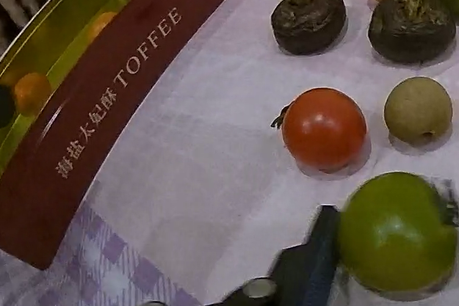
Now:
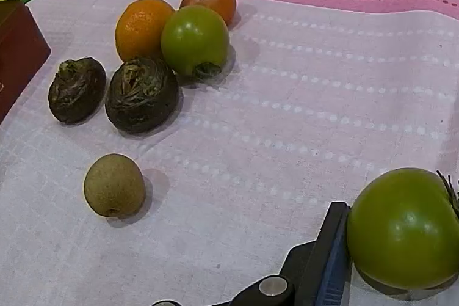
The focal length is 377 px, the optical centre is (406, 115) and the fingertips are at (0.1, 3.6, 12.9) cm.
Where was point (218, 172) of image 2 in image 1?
out of view
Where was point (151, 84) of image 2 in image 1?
[437, 14]
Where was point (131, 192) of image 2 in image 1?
[446, 115]
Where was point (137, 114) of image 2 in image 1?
[416, 43]
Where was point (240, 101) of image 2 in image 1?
out of view
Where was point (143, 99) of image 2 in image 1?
[432, 27]
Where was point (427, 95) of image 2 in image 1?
out of view
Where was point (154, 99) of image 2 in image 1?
[440, 30]
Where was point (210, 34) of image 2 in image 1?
out of view
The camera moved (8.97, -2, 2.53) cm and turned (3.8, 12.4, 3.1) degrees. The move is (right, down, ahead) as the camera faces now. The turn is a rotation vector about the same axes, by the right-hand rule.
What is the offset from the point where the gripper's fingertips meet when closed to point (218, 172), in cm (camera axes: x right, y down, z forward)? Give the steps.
In image 1: out of view, so can't triangulate
Estimated depth: about 13.6 cm
Right of the camera: about -7.5 cm
Down from the camera: about 2.3 cm
From the fingertips = (right, down, depth) - fingertips = (-7.5, 2.3, 13.6) - (0.1, 3.6, 12.9) = (-7.6, -1.3, 0.7) cm
Would the fingertips close on that exact spot? no
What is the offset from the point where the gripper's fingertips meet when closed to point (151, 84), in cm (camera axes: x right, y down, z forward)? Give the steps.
In image 1: (437, 14)
Lens distortion: too large to triangulate
Estimated depth: about 14.0 cm
Right of the camera: about -11.4 cm
Down from the camera: about -1.4 cm
From the fingertips = (right, down, depth) - fingertips = (-11.4, -1.4, 14.0) - (0.1, 3.6, 12.9) = (-11.5, -5.0, 1.1) cm
Would the fingertips close on that exact spot? no
